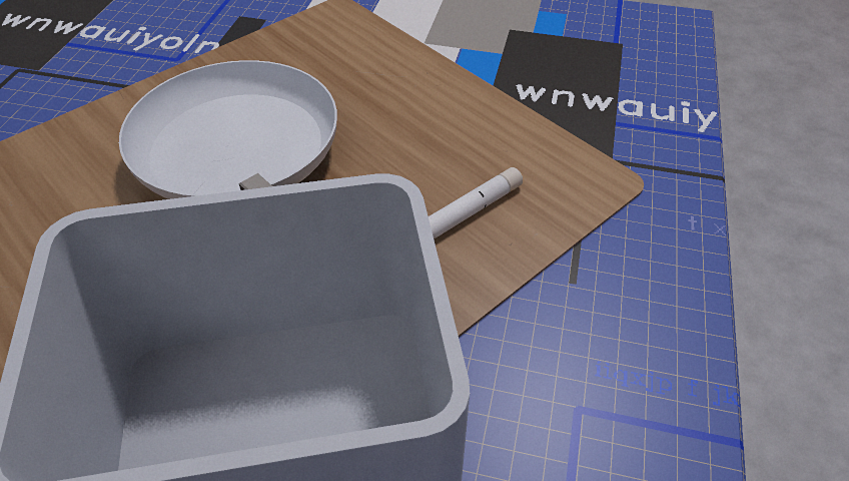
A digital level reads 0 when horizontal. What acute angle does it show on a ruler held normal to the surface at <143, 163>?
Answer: 46 deg
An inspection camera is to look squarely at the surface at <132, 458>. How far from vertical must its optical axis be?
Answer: 0 deg
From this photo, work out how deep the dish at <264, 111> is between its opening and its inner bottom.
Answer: 1.6 cm
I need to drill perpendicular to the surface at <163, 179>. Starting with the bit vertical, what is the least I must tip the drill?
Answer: 2 deg
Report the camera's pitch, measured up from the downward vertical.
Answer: 42 deg
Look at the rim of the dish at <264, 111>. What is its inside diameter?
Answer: 10.8 cm
